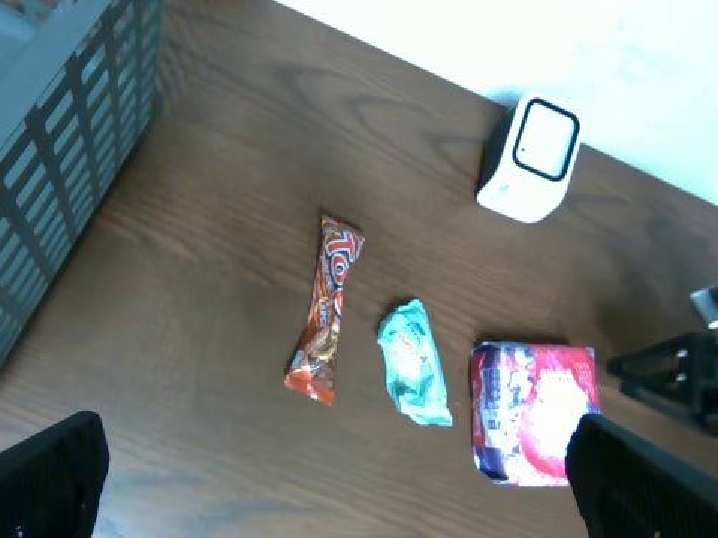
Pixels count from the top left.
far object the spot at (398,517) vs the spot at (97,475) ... the spot at (398,517)
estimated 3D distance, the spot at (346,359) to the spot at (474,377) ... 13.5 centimetres
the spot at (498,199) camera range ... 58.0 centimetres
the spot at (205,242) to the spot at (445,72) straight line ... 38.9 centimetres
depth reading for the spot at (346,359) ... 48.3 centimetres
